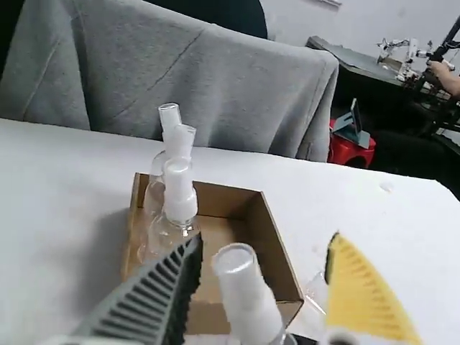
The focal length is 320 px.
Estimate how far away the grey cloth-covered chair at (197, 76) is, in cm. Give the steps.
True size ~ 47.5 cm
Edge pixels: (8, 50), (333, 96)
Size in the image = sqrt((333 - 8)**2 + (96 - 50)**2) = 328 px
Distance from the camera = focal length * true size / size in the image = 320 * 47.5 / 328 = 46.3 cm
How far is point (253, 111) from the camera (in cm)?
52.4
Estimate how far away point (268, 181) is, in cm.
47.4
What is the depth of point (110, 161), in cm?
41.3
